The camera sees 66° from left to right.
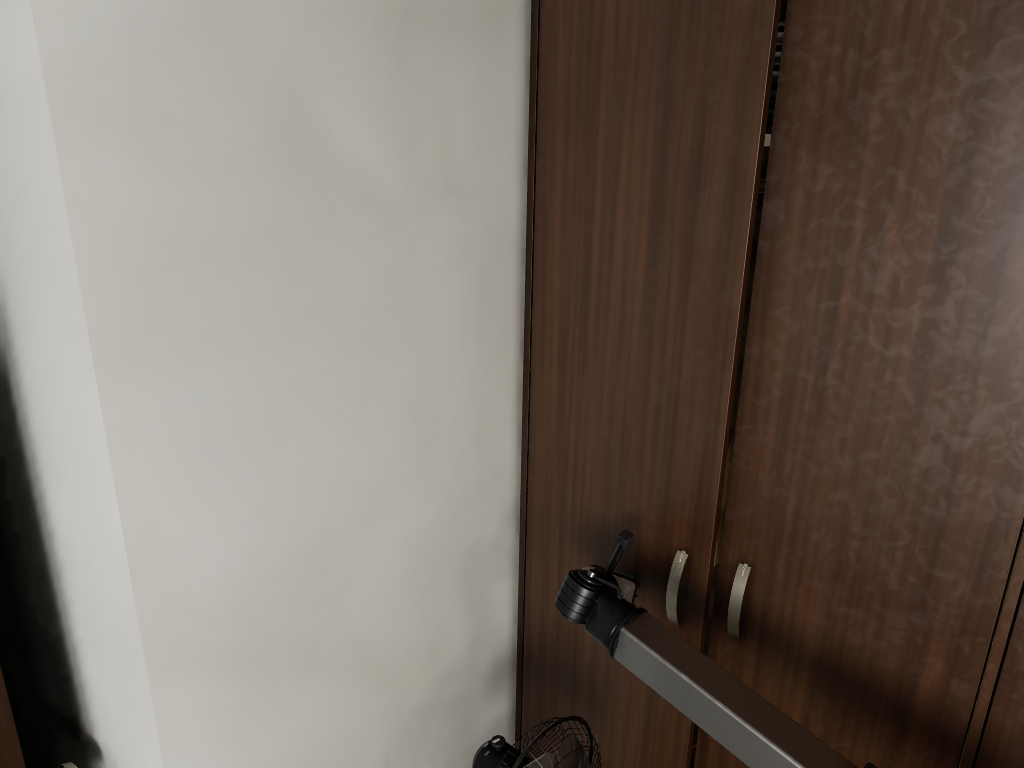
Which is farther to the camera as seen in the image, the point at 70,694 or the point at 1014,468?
the point at 70,694

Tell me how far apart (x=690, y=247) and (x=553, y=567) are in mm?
730

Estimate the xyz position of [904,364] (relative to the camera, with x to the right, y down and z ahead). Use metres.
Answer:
(0.553, -0.027, 1.100)

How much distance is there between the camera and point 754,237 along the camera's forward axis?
139.0 cm

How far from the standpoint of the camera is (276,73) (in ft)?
3.121

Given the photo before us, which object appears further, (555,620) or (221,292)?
(555,620)

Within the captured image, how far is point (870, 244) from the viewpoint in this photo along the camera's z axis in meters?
1.086

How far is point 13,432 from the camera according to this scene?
3.444 ft

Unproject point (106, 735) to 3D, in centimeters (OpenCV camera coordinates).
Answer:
(-59.5, 51.6, 114.6)

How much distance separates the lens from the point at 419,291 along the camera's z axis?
123.9 centimetres

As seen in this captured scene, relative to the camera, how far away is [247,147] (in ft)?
3.089

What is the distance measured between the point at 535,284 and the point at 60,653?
0.973m

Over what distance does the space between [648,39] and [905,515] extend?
80.8cm

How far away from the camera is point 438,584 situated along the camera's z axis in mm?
1453

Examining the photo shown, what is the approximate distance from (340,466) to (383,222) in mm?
371

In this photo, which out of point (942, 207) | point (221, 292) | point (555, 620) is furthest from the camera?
point (555, 620)

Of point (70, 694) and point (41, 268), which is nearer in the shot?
point (41, 268)

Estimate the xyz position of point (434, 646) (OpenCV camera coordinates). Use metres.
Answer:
(-0.147, 0.500, 1.487)

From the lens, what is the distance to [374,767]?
141.7 centimetres

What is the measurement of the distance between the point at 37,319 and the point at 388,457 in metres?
0.538

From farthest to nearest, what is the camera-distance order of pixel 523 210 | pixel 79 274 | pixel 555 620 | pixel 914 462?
pixel 555 620 > pixel 523 210 > pixel 914 462 > pixel 79 274

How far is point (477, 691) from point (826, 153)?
1233mm

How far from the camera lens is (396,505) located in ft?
4.290
